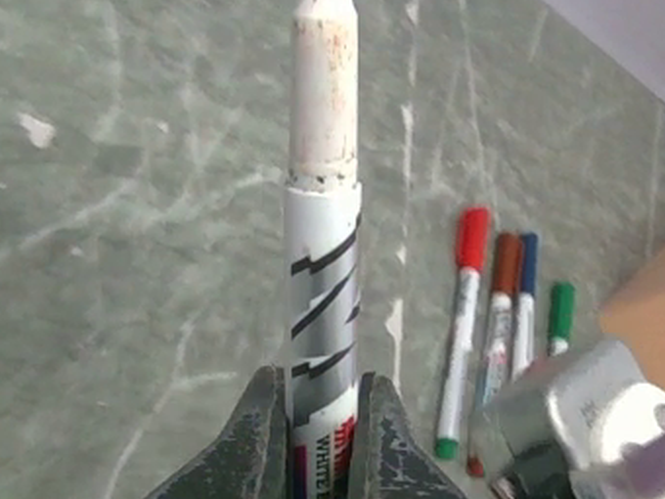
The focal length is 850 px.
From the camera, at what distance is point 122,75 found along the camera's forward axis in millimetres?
343

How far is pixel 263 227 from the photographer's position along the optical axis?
36.5 cm

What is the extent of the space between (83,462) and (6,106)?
0.13m

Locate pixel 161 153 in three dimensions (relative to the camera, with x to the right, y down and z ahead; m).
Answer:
(-0.068, -0.038, 0.343)

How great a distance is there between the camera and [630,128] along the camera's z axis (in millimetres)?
630

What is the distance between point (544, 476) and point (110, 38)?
26.1cm

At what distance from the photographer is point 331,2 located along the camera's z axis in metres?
0.10

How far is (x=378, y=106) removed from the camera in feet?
1.45

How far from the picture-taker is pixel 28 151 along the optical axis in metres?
0.31

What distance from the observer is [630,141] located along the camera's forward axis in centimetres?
62.2

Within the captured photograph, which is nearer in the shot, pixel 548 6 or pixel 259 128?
pixel 259 128

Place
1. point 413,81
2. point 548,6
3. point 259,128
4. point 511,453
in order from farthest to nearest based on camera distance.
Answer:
point 548,6 → point 413,81 → point 259,128 → point 511,453

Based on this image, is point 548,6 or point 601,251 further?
point 548,6

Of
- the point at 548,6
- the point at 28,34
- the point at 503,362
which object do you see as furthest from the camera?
the point at 548,6

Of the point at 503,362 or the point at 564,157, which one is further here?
the point at 564,157

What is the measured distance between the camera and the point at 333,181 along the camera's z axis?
0.10 metres

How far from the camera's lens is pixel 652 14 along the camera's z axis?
63.5 centimetres

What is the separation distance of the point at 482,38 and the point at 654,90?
0.802 feet

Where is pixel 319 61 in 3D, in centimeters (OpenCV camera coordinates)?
(-0.1, -2.2, 9.9)

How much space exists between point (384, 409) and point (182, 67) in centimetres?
27.8

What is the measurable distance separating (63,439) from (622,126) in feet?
1.58

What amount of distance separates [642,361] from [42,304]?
0.36 meters

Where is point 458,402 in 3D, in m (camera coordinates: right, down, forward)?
(0.061, 0.073, 0.398)
